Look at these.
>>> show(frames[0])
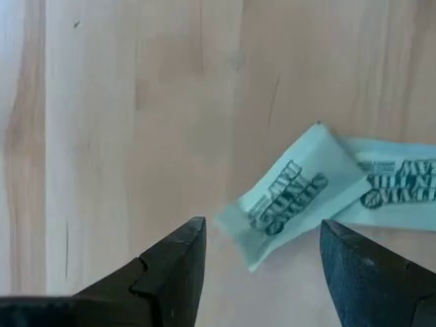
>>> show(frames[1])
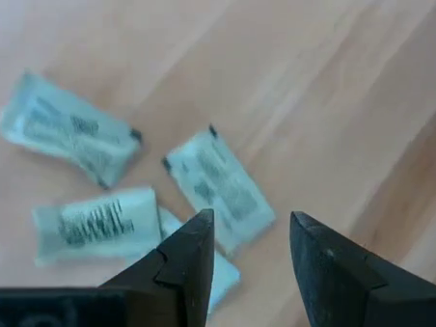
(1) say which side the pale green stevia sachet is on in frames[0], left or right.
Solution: right
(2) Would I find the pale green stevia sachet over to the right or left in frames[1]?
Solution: left
